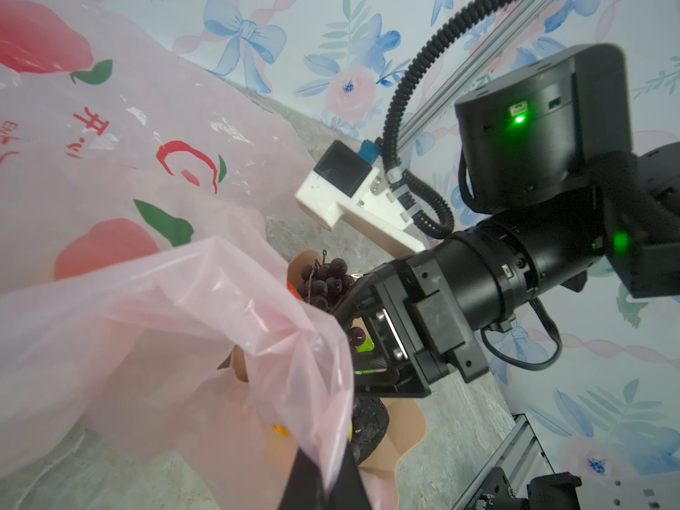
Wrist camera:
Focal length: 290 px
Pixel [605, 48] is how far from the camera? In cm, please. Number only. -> 14.0
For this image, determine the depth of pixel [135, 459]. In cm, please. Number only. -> 20.7
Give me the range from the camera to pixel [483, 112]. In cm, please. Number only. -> 15.8
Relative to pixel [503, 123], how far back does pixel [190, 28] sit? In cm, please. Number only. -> 30.9
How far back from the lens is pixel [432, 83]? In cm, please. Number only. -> 75.5
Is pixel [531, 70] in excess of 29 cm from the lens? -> No
